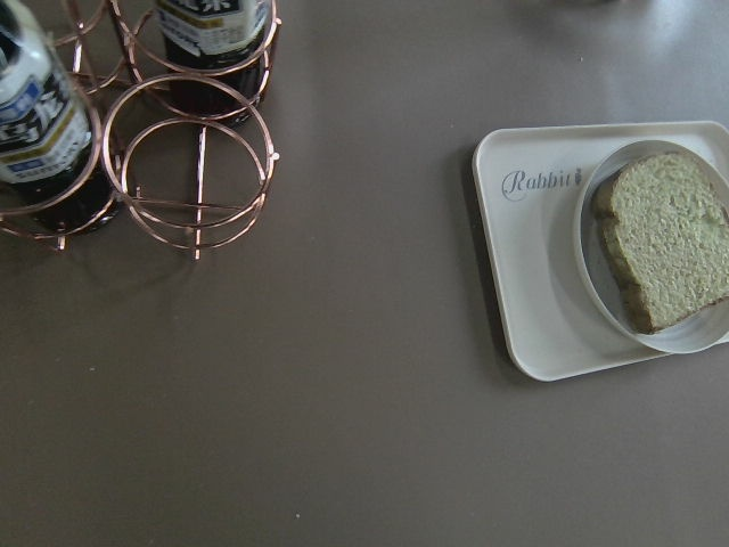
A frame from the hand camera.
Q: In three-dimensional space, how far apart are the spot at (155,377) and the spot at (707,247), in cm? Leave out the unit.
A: 47
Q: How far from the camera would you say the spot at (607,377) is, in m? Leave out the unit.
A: 0.47
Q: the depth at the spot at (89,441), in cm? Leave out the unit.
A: 34
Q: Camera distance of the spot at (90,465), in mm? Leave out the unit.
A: 344
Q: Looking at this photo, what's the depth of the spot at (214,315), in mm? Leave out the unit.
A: 377
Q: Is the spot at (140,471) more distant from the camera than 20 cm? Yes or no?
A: Yes.
